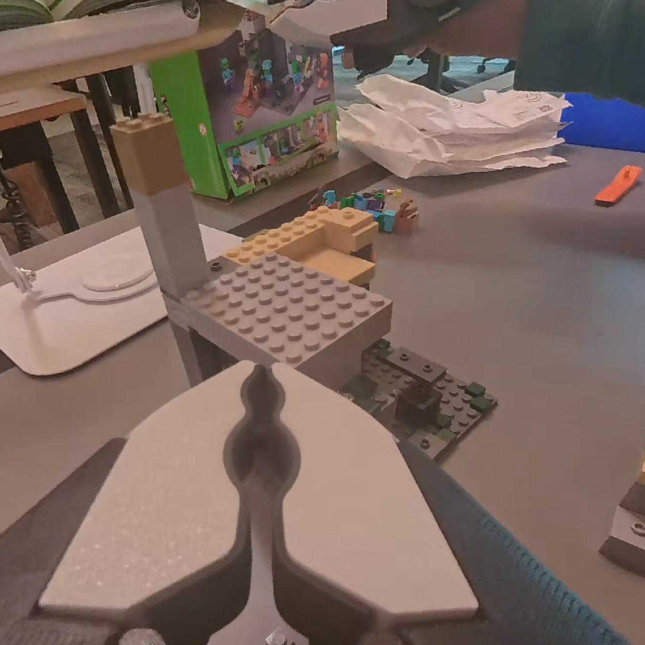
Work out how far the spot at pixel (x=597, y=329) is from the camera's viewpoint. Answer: 312 mm
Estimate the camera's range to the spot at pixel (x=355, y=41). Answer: 364 mm
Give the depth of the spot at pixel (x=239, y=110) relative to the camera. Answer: 507 mm
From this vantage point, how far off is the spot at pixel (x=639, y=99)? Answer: 375 mm
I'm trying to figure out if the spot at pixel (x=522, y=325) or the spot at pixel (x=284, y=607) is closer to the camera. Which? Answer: The spot at pixel (x=284, y=607)
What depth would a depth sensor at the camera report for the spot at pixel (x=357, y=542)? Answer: 69 mm
